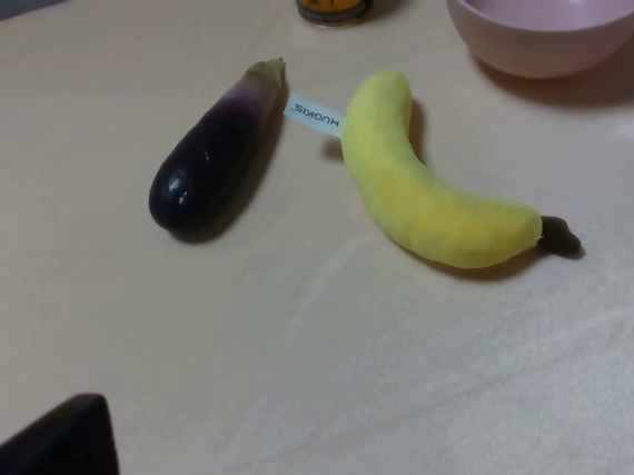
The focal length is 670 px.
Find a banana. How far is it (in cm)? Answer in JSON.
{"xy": [428, 189], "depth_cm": 39.6}
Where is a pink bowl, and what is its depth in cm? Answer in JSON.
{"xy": [545, 38], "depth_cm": 42.6}
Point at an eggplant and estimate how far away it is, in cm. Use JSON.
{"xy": [213, 150], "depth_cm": 43.8}
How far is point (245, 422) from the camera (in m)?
0.38
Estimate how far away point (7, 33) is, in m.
0.58
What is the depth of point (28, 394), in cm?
39.9
